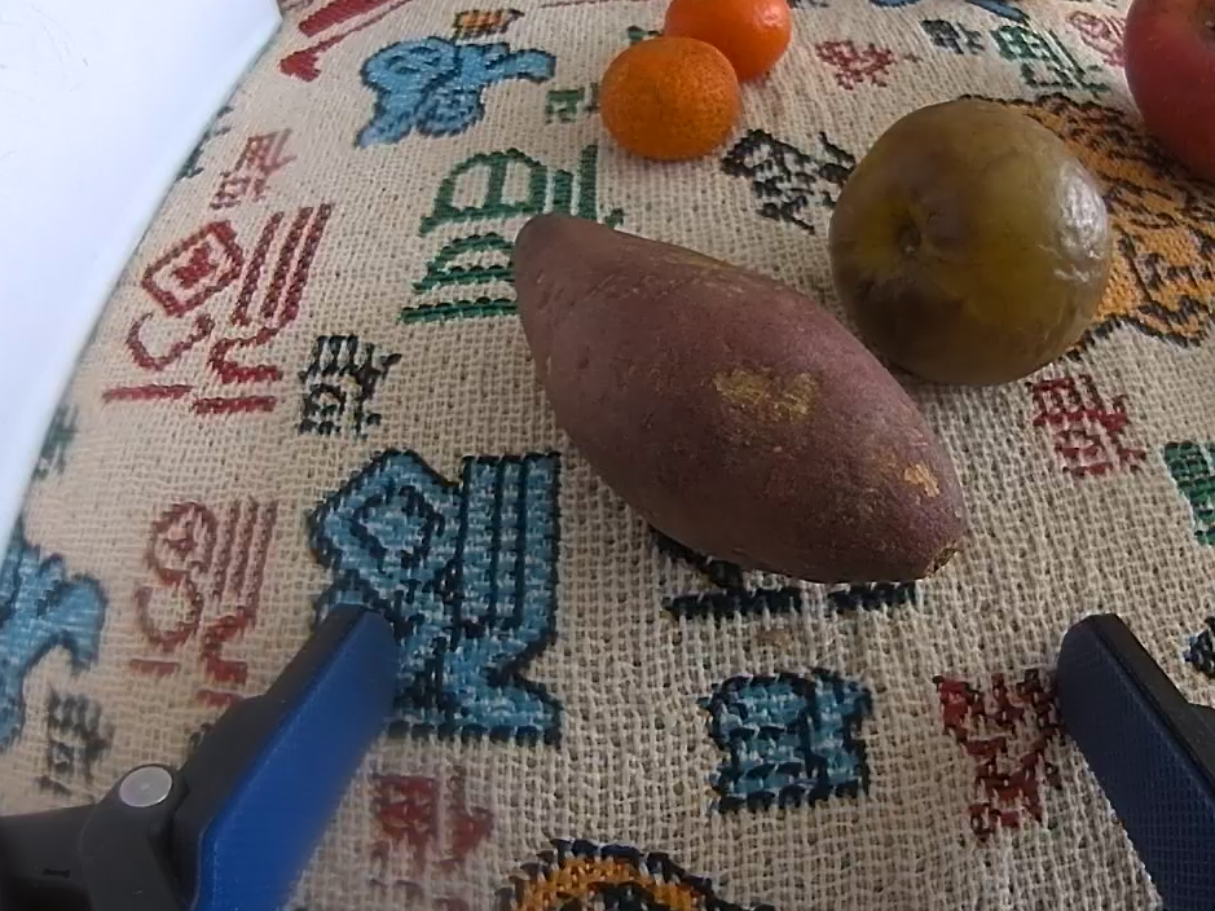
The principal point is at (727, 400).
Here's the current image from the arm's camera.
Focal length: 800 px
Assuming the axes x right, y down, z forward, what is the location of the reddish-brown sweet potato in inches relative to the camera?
-0.1, 0.0, 3.9
